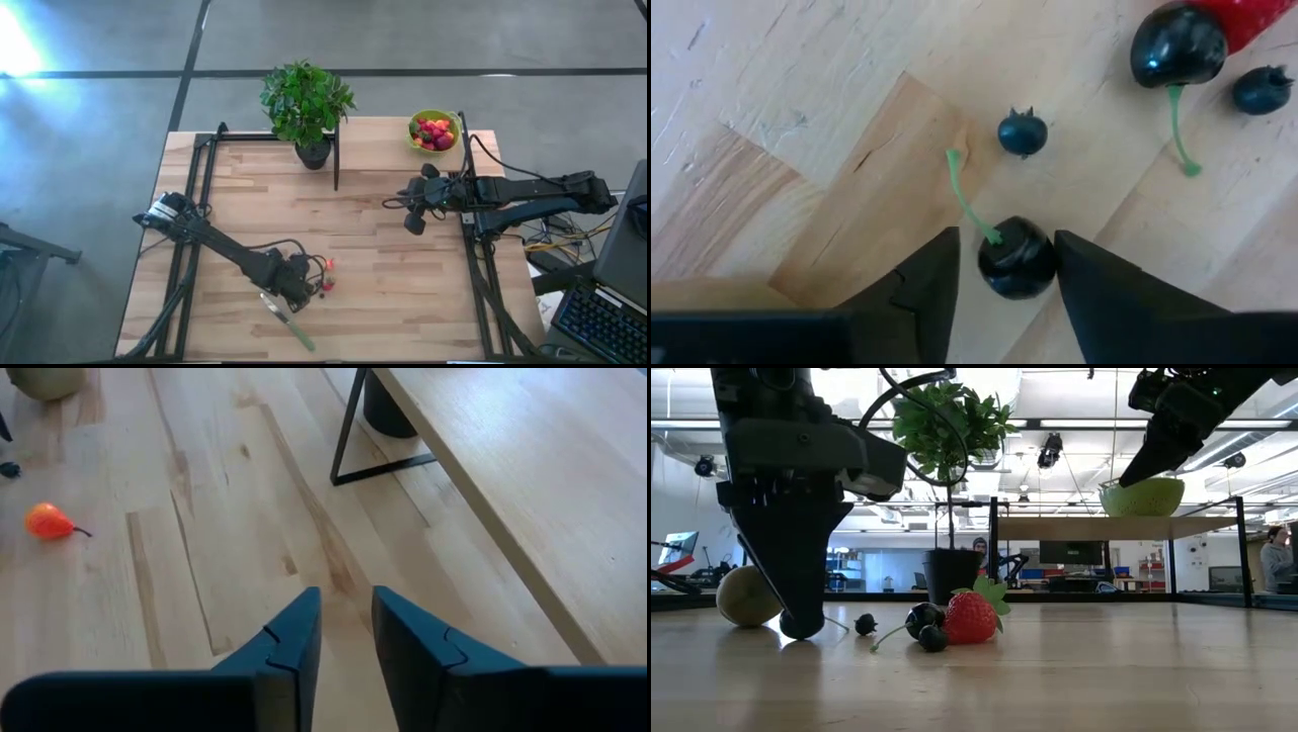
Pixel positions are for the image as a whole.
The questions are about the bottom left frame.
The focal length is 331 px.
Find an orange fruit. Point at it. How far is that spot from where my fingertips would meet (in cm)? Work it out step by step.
Where the fingertips would meet: at (353, 603), depth ≈ 10.9 cm
Orange fruit: at (49, 522), depth ≈ 27.0 cm
Ahead = object depth − fingertip depth = 27.0 − 10.9 = 16.1 cm
Right of the fingertips ≈ -23.7 cm
Down from the fingertips ≈ -3.9 cm
Straight-line distance = √(ahead² + right² + down²) = √(16.1² + (-23.7)² + (-3.9)²) = 28.9 cm
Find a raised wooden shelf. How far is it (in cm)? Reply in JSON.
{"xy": [507, 469], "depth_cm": 17.9}
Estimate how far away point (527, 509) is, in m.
0.168
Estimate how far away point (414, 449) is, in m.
0.387
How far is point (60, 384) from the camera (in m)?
0.347
